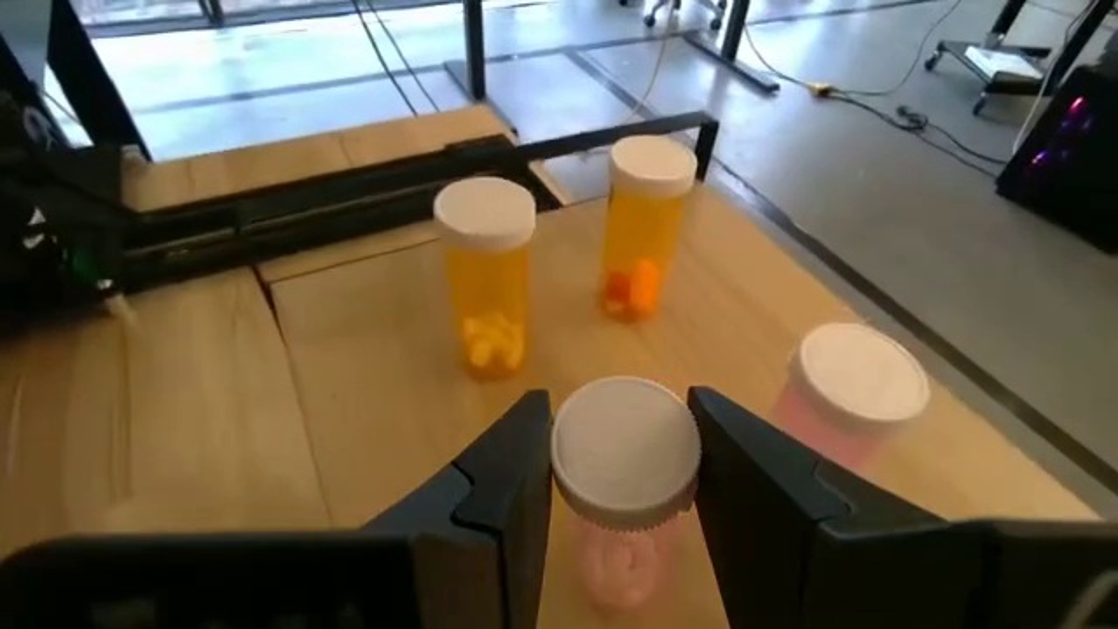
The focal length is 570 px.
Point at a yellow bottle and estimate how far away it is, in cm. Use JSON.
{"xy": [483, 207], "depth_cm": 15.1}
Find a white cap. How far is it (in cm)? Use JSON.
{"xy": [626, 451], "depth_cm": 9.3}
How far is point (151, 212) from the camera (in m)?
0.438
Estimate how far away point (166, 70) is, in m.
2.544
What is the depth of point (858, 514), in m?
0.060
